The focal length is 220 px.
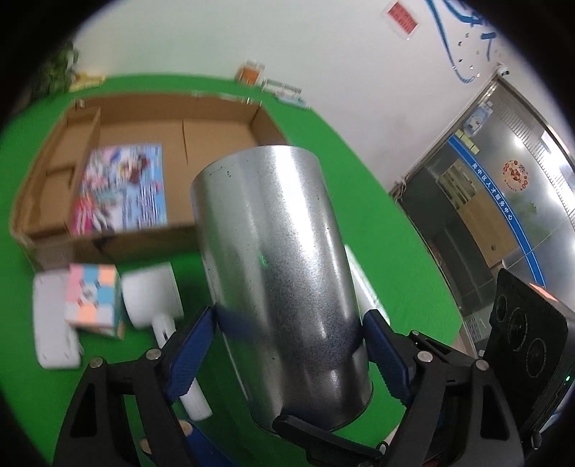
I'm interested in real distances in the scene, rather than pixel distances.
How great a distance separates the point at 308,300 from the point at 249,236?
0.042m

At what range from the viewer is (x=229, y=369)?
0.218 m

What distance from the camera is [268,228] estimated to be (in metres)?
0.106

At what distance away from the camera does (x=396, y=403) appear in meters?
0.260

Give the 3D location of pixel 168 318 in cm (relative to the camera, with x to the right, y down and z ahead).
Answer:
(-11.0, 6.7, 17.6)

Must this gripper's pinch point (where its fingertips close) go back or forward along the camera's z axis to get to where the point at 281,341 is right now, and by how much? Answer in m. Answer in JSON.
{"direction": "back", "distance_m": 0.032}

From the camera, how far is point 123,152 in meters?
0.242

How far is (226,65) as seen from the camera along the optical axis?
647 millimetres

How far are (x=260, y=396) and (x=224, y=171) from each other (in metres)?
0.126

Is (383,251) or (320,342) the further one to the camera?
(383,251)

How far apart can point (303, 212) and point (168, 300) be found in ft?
0.492

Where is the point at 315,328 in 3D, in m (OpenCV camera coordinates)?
(0.013, 0.040, 0.101)

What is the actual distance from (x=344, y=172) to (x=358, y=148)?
3.503 ft

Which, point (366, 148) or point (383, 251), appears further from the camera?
point (366, 148)

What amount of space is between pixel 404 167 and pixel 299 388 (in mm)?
2401

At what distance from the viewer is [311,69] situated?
2.603 feet

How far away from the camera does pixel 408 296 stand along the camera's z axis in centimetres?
42.0

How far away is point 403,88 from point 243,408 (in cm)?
169.3

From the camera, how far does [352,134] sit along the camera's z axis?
1.315m

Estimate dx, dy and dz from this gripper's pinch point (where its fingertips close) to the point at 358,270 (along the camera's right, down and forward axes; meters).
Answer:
(0.108, 0.001, 0.195)

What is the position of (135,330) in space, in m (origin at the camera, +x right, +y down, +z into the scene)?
(-0.171, 0.094, 0.193)

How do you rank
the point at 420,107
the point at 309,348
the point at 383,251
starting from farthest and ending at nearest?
1. the point at 420,107
2. the point at 383,251
3. the point at 309,348

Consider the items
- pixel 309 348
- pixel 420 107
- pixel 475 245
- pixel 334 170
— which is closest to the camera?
pixel 309 348

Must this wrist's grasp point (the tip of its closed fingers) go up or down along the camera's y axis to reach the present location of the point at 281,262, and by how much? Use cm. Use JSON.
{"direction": "up", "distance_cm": 2.7}

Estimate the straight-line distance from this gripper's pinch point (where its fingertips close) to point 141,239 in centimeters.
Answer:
16.9

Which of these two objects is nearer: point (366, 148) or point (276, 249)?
point (276, 249)

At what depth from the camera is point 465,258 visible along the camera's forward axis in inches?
69.16
